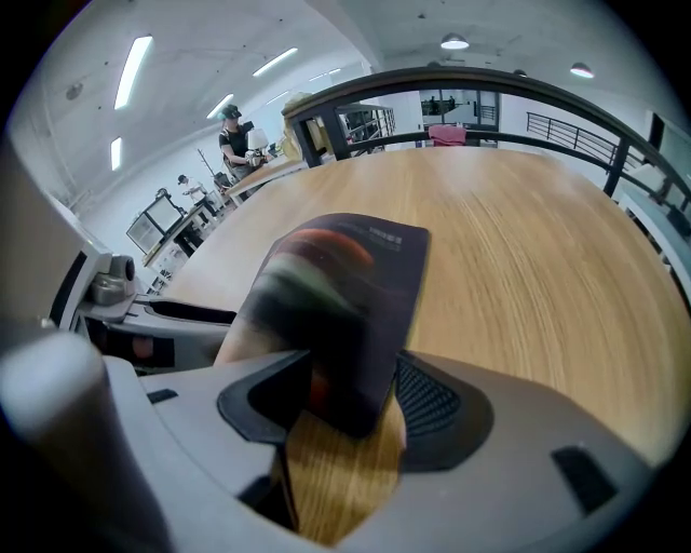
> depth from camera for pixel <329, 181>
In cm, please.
37.1 centimetres, roughly.
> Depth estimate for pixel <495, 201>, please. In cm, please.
The camera is 17.9 centimetres from pixel <495, 201>.
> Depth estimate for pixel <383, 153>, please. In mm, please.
Maybe 440 millimetres.
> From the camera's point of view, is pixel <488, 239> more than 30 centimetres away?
no
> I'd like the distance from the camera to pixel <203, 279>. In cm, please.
26.0 centimetres from the camera.
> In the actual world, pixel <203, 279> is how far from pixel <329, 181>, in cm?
35.8 centimetres
